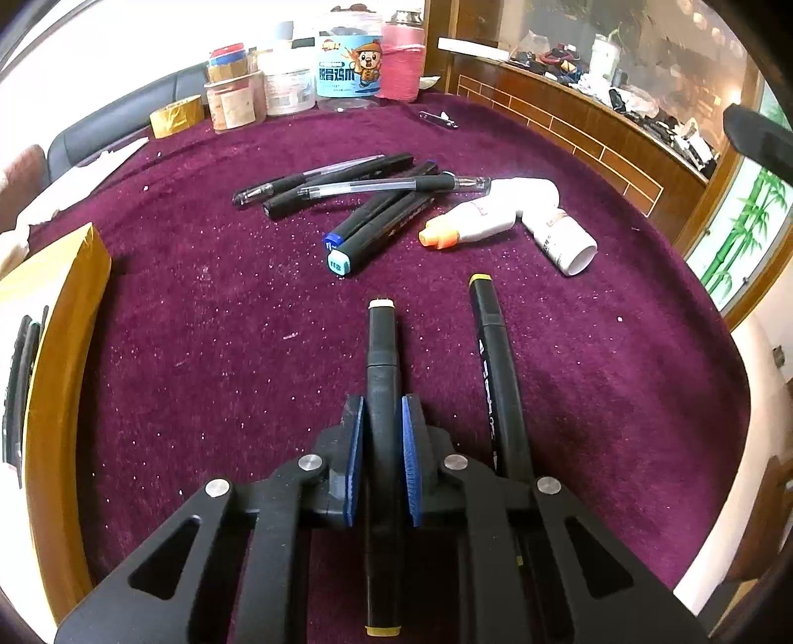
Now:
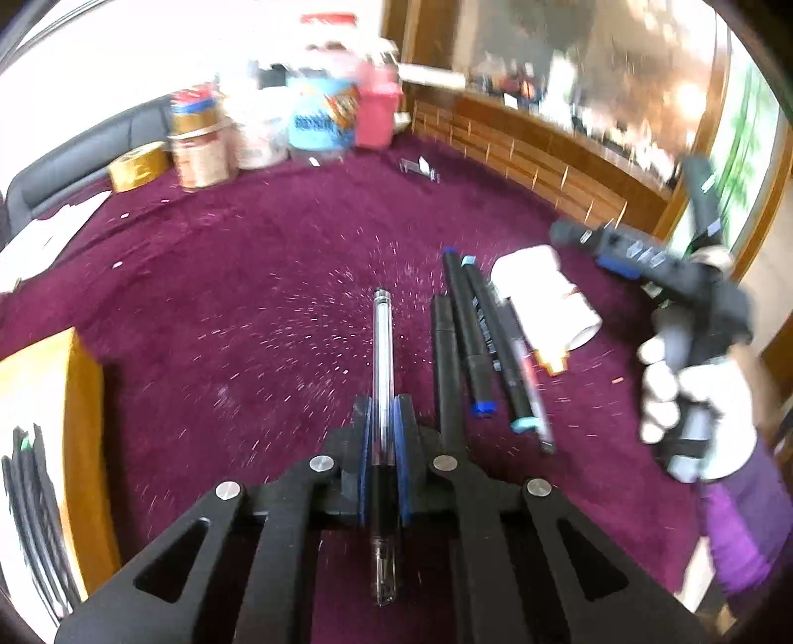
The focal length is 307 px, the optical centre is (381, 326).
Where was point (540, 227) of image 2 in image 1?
[550, 167]
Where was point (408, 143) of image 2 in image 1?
[432, 98]
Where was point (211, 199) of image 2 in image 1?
[238, 138]
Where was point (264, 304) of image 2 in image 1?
[262, 207]
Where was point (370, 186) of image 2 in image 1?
[386, 127]
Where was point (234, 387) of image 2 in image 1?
[218, 265]
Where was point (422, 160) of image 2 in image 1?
[443, 112]
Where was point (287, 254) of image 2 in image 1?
[293, 173]
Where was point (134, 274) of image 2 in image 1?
[159, 192]
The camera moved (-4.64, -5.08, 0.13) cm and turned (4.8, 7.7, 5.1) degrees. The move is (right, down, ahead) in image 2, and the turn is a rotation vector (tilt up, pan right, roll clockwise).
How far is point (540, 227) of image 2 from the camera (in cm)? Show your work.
Same point in image 1: (550, 167)
Lens distortion: too large to triangulate
Estimated depth ≈ 29.2 cm
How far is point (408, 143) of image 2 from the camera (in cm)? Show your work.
Same point in image 1: (432, 98)
Lens distortion: too large to triangulate
Estimated depth ≈ 43.4 cm
